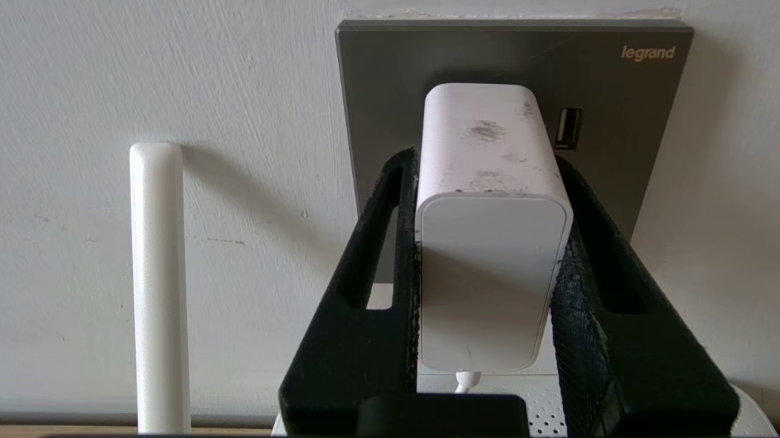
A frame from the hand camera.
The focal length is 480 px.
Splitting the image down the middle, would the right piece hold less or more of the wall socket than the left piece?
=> More.
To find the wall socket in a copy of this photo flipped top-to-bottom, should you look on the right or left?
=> Right.
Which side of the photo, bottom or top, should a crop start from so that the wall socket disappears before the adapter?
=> Top.
